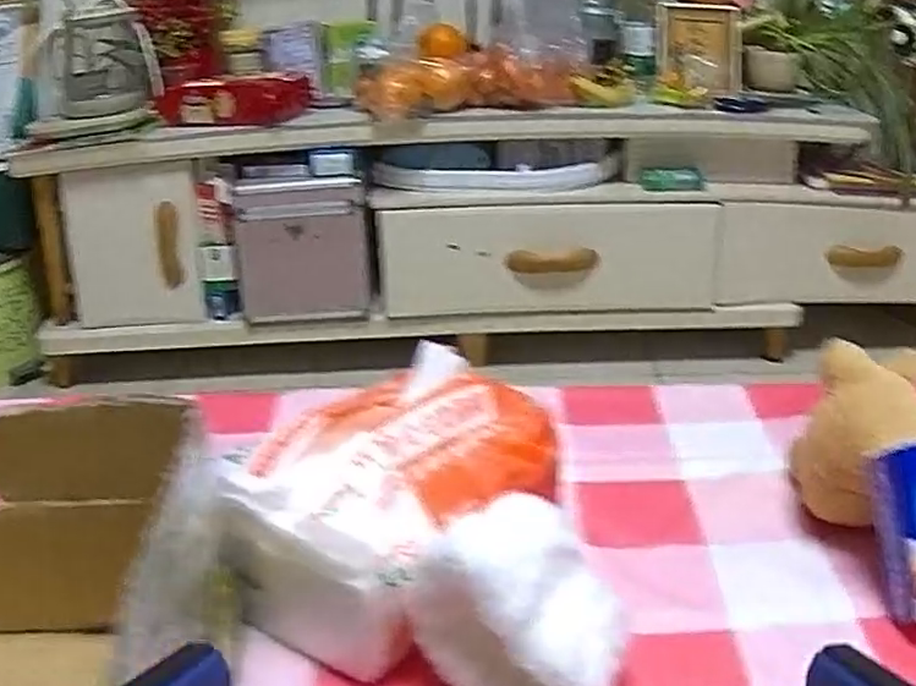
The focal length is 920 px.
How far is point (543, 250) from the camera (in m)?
1.340
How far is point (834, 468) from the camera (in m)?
0.363
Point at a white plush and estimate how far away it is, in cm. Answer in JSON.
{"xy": [528, 624], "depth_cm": 27.2}
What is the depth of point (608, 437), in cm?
45.4
